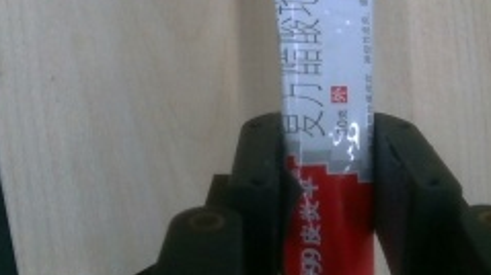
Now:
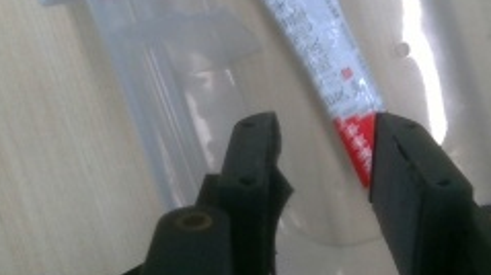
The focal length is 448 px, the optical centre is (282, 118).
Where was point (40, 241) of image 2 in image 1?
out of view
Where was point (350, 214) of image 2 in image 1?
out of view
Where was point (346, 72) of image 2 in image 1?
moved
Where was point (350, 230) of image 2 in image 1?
out of view
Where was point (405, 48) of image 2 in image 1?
out of view
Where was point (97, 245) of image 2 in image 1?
out of view
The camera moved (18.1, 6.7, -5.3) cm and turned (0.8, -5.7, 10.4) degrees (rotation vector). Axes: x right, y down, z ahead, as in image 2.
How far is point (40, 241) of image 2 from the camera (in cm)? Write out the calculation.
Same point in image 1: out of view, so can't triangulate
Depth by eye ≈ 20.3 cm
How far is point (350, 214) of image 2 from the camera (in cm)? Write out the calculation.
Same point in image 1: out of view, so can't triangulate
Depth by eye ≈ 19.7 cm
